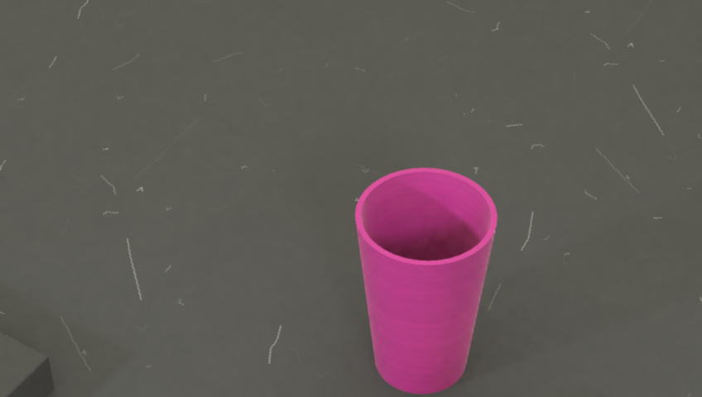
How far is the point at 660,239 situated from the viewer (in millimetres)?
979

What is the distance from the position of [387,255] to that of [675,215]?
0.253 meters

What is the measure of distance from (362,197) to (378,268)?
0.041m

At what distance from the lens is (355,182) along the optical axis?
3.336ft

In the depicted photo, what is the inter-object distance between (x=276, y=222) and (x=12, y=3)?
294 mm

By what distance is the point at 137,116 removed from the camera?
1064 millimetres

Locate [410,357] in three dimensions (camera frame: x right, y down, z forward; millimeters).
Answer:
(31, 84, 868)

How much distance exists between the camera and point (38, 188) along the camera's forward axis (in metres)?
1.014

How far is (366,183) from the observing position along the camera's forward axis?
3.334 feet

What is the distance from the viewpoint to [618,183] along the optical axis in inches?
39.97

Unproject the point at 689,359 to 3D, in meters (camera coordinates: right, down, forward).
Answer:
(0.187, 0.089, 0.909)

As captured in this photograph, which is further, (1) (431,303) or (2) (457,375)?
(2) (457,375)

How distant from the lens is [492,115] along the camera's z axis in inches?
41.87

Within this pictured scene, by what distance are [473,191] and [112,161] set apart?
0.912ft

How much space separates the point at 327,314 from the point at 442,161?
14.8cm

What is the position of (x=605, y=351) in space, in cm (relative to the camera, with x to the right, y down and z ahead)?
(14.1, 8.4, 91.4)

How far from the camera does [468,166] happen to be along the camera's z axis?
40.44 inches

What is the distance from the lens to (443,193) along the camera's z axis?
2.841 ft

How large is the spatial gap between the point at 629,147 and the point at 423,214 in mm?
217
